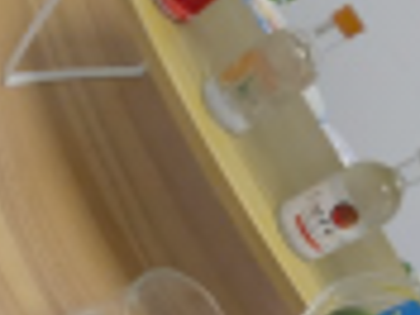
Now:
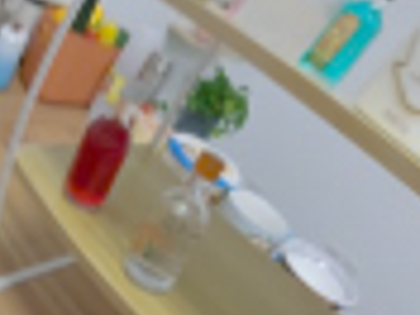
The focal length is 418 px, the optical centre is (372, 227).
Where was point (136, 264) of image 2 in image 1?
[220, 94]
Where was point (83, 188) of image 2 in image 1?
out of view
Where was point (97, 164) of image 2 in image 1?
out of view
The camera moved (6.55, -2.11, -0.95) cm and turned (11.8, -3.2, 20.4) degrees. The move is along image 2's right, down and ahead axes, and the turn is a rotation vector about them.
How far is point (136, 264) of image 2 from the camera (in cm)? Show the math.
Match in image 1: (220, 94)
Lens distortion: too large to triangulate
Depth by eye ≈ 23.4 cm
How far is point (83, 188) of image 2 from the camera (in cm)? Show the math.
Match in image 1: out of view, so can't triangulate
Depth by eye ≈ 24.3 cm
